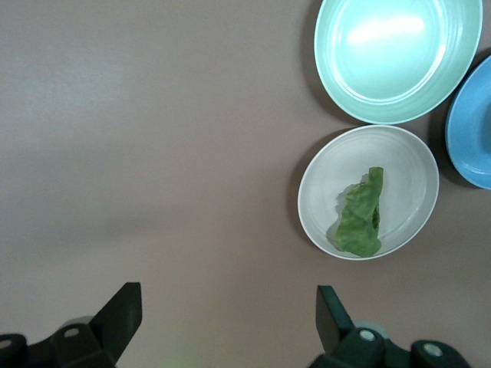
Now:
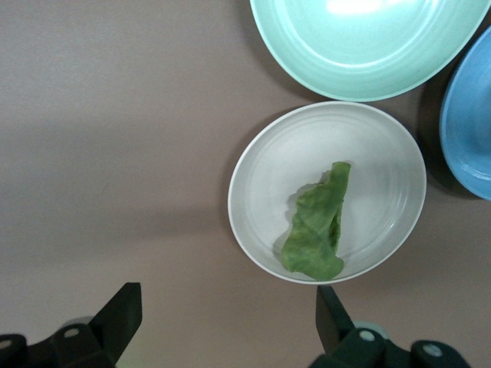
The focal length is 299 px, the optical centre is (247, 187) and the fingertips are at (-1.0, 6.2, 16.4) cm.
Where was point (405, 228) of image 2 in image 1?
[425, 213]
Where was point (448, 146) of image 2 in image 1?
[452, 152]
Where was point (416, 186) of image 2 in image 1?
[432, 182]
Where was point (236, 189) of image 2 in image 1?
[303, 191]
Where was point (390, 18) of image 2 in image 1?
[407, 66]
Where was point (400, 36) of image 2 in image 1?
[414, 77]
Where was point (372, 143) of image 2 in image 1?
[398, 153]
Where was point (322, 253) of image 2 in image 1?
[367, 233]
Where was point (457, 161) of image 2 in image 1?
[460, 162]
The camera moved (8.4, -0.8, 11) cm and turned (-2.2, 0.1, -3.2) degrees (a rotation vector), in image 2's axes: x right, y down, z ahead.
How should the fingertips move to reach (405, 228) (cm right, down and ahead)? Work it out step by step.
In image 1: (425, 213)
Lens distortion: small, but the point shifts too little to triangulate reliably
Depth ≈ 31.4 cm
Right of the camera = (x - centre x) × depth / focal length = (405 - 247) × 31.4 / 299 = 16.6 cm
Down from the camera = (y - centre y) × depth / focal length = (228 - 187) × 31.4 / 299 = 4.3 cm
Offset = (right, down, depth) - fingertips = (16.6, 4.3, 31.4) - (-1.0, 6.2, 16.4) = (17.6, -1.9, 15.0) cm
Is that point where the fingertips would close? no
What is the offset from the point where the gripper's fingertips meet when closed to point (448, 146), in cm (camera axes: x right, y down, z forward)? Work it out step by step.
In image 1: (452, 152)
Lens distortion: small
Corrected for the turn = (452, 152) rotated by (2.2, -0.1, 3.2) degrees = (454, 152)
Disparity in x = 454 - 448 = 6 px, too small to triangulate
Depth ≈ 28.1 cm
Right of the camera ≈ 19.1 cm
Down from the camera ≈ -3.9 cm
Offset = (right, down, depth) - fingertips = (19.1, -3.9, 28.1) - (-1.0, 6.2, 16.4) = (20.1, -10.1, 11.7) cm
Is that point where the fingertips would close? no
